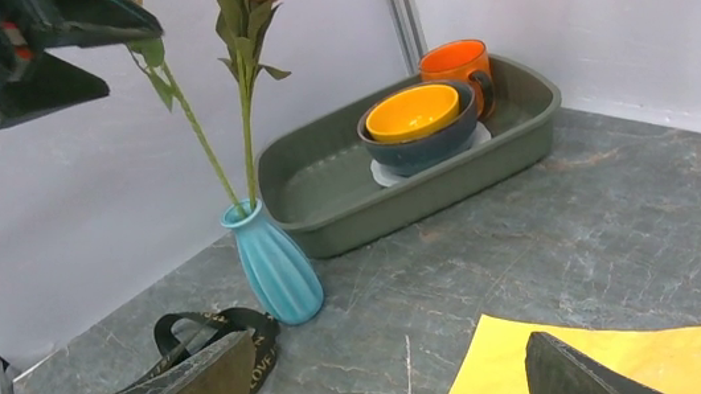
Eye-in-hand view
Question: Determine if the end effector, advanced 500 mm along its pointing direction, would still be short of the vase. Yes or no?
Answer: No

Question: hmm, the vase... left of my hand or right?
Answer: The vase? left.

